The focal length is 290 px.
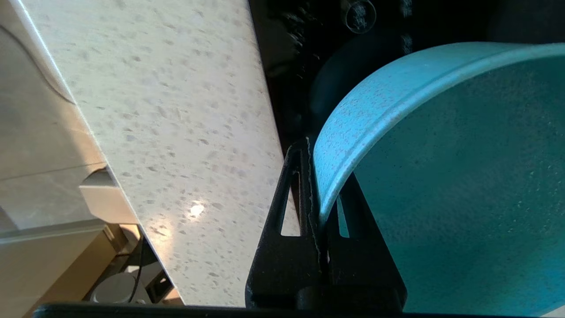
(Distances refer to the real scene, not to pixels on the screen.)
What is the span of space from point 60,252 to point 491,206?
4.194 feet

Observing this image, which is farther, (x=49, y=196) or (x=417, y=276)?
(x=49, y=196)

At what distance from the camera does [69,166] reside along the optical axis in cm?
107.3

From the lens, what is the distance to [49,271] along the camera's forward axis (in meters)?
0.94

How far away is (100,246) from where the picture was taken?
3.477 ft

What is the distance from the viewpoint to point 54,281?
2.934ft

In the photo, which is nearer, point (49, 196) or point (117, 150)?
point (117, 150)

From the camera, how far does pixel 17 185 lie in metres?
1.10

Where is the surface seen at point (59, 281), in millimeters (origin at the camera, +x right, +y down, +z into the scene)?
(-717, 381, 905)

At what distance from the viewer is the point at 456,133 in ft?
0.51

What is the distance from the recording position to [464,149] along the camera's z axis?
0.16 metres

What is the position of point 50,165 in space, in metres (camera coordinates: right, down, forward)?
(-0.878, 0.012, 1.070)

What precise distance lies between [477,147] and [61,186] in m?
1.37

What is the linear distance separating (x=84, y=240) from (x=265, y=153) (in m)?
1.17

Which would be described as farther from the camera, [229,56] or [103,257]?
[103,257]

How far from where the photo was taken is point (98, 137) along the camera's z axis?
15.2cm

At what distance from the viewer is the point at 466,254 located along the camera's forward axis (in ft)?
0.57

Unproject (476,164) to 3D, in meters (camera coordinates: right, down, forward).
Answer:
(0.111, 0.002, 0.165)

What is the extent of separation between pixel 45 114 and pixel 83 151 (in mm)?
164

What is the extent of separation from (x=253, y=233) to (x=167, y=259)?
62 millimetres

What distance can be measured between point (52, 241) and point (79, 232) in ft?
0.32
